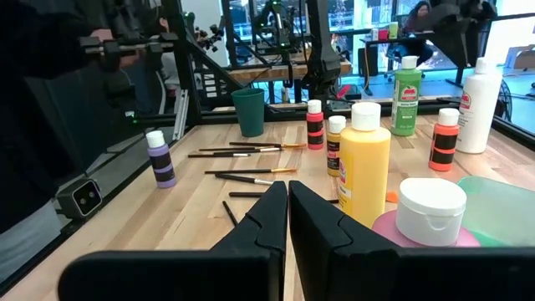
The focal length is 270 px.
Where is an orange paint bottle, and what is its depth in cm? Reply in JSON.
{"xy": [446, 126], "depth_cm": 42.0}
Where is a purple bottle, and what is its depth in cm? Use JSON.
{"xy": [159, 149], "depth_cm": 45.7}
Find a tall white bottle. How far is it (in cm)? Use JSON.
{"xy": [483, 83], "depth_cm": 44.0}
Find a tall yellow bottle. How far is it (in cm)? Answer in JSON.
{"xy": [364, 138], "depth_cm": 25.9}
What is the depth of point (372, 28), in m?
3.617
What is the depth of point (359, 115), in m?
0.260
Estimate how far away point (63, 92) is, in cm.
218.8
